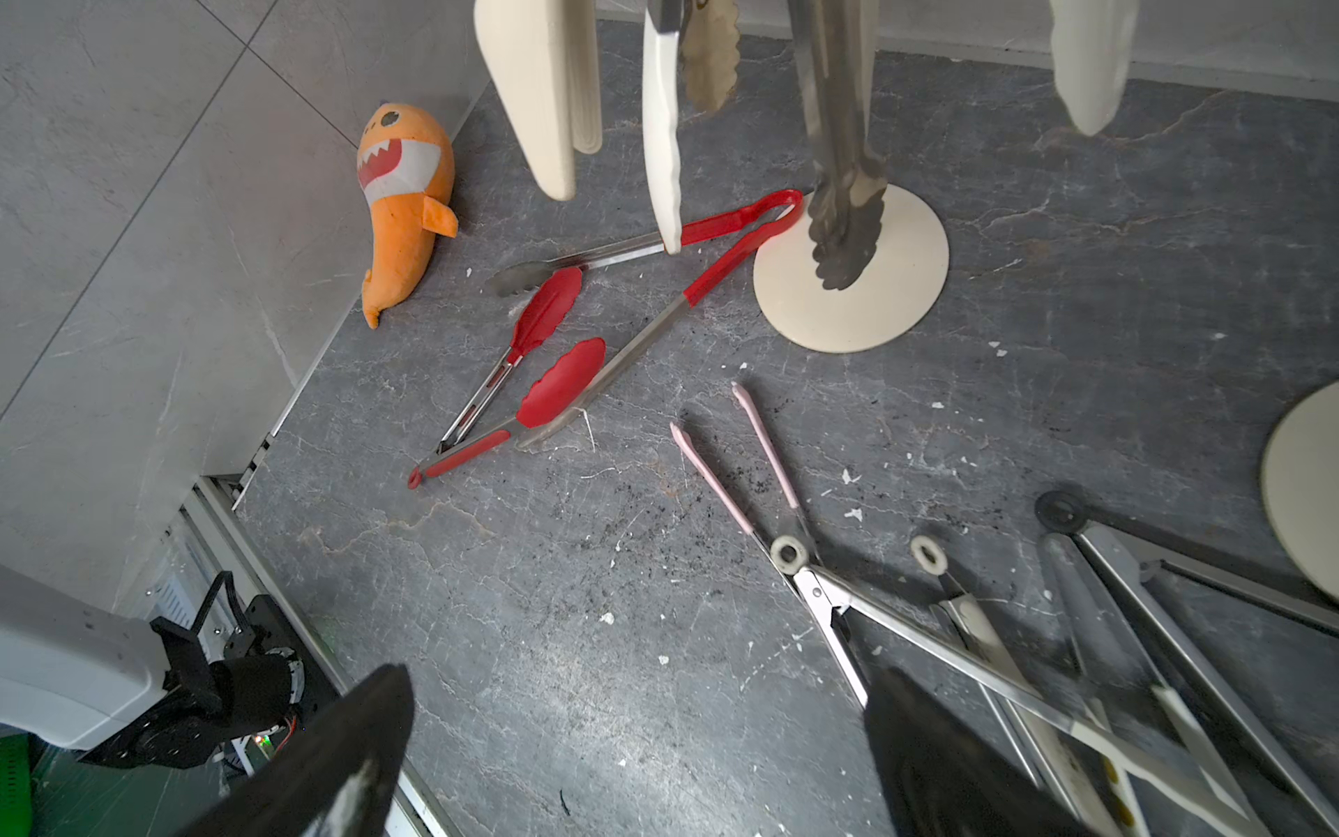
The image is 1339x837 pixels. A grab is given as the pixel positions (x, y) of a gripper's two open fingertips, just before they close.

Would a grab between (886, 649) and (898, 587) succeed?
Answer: Yes

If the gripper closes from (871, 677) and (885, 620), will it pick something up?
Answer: No

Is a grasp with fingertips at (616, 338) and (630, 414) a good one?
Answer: No

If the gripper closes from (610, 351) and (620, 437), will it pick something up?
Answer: No

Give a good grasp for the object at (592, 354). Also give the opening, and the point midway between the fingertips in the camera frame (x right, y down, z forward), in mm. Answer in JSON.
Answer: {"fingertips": [[505, 414], [526, 467]], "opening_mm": 54, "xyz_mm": [-115, 17, 416]}

